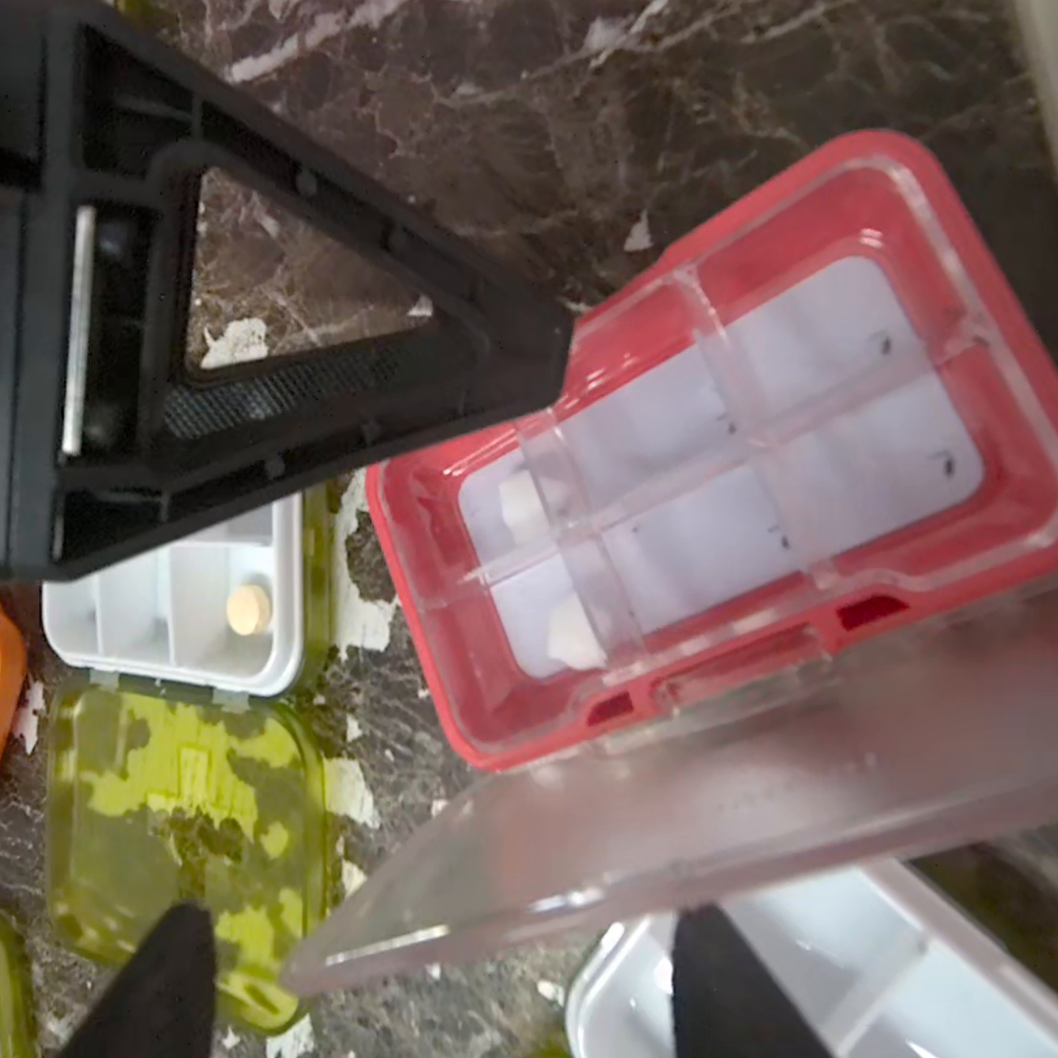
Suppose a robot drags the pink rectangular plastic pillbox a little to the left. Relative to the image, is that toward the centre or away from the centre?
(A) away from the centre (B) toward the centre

(B)

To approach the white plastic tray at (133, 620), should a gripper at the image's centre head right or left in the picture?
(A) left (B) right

(A)

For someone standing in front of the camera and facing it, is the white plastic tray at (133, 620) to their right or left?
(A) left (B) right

(B)

